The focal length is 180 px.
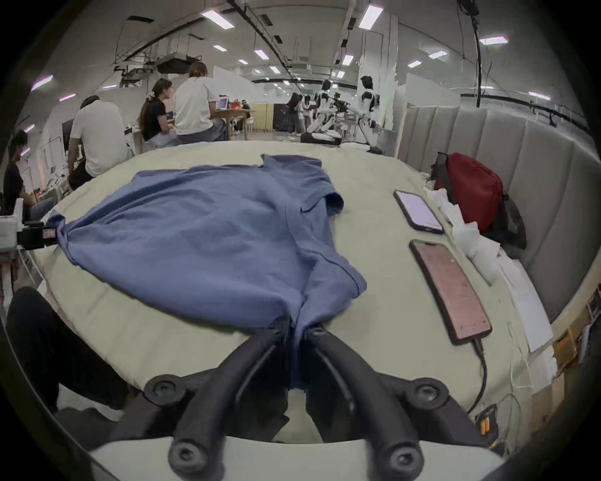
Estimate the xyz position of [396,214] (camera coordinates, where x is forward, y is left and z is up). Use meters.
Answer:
(0.309, -0.184, 0.051)

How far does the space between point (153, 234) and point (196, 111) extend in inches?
61.34

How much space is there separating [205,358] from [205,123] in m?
1.71

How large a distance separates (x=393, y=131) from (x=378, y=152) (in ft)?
2.36

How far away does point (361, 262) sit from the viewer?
7.89 inches

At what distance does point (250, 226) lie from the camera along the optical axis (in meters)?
0.22

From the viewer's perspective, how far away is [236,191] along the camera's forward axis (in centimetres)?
30.1

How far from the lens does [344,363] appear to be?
0.195 ft

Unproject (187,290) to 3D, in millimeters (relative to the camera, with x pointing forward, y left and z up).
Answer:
(126, 95, -42)

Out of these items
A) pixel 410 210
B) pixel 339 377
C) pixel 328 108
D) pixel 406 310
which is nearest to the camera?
pixel 339 377

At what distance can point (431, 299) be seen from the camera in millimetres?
160

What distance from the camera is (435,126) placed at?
0.50 m

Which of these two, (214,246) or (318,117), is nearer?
(214,246)

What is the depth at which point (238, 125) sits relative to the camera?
530.1cm

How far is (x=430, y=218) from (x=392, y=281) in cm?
21.6

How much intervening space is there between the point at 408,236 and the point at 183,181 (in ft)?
1.55

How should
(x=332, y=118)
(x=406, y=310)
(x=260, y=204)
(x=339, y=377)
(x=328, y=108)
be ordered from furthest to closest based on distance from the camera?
(x=332, y=118)
(x=328, y=108)
(x=260, y=204)
(x=406, y=310)
(x=339, y=377)

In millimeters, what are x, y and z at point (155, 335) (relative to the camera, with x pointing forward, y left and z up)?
(106, 126, -82)

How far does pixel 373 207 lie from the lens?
12.55 inches

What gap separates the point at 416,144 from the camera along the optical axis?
672mm

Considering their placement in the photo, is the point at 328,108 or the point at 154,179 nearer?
the point at 154,179

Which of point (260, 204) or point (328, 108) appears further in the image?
point (328, 108)

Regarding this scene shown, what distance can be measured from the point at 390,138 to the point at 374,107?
2.545ft
